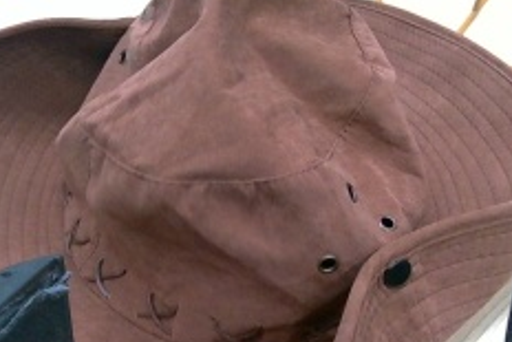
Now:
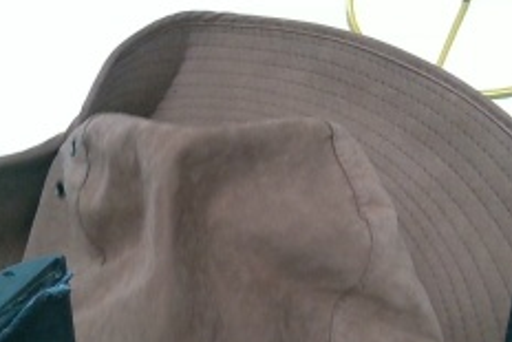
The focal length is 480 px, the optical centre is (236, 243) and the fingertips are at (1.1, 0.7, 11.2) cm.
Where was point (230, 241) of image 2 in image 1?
[257, 46]
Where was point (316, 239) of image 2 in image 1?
[328, 61]
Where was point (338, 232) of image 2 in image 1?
[346, 63]
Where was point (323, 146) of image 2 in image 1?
[342, 20]
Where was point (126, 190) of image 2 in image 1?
[185, 15]
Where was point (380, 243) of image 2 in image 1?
[379, 77]
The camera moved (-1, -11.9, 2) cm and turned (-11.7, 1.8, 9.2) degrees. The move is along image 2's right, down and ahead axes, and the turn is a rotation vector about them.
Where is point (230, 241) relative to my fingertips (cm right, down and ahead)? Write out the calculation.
In image 1: (257, 46)
Lens distortion: small
Without the rotation = (257, 46) rotated by (11.7, -1.8, -9.2) degrees = (200, -80)
Parallax in y = -80 − 241 = -321 px
Pixels from centre = -80 − 243 = -323 px
Depth = (focal length × move down − pixels from centre × move ahead) / parallax = (480 × (-11.9) − (-323) × 2) / (-321) = (-5712 − (-646)) / (-321) = -5066 / (-321) = 15.8 cm
Right of the camera = (x − centre x) × depth / focal length = (230 − 236) × 15.8 / 480 = -0.2 cm
Down from the camera = (y − centre y) × depth / focal length = (241 − 243) × 15.8 / 480 = -0.1 cm
Offset = (right, down, depth) − fingertips = (-0.2, -0.1, 15.8) − (1.1, 0.7, 11.2) = (-1.3, -0.8, 4.6) cm
Between the fingers? no
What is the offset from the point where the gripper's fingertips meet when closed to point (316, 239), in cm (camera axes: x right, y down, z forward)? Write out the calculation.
In image 1: (328, 61)
Lens distortion: small
Without the rotation = (328, 61) rotated by (11.7, -1.8, -9.2) degrees = (280, -74)
Parallax in y = -74 − 239 = -313 px
Pixels from centre = -74 − 243 = -317 px
Depth = (focal length × move down − pixels from centre × move ahead) / parallax = (480 × (-11.9) − (-317) × 2) / (-313) = (-5712 − (-634)) / (-313) = -5078 / (-313) = 16.2 cm
Right of the camera = (x − centre x) × depth / focal length = (316 − 236) × 16.2 / 480 = 2.7 cm
Down from the camera = (y − centre y) × depth / focal length = (239 − 243) × 16.2 / 480 = -0.1 cm
Offset = (right, down, depth) − fingertips = (2.7, -0.1, 16.2) − (1.1, 0.7, 11.2) = (1.6, -0.8, 5.0) cm
Between the fingers? no
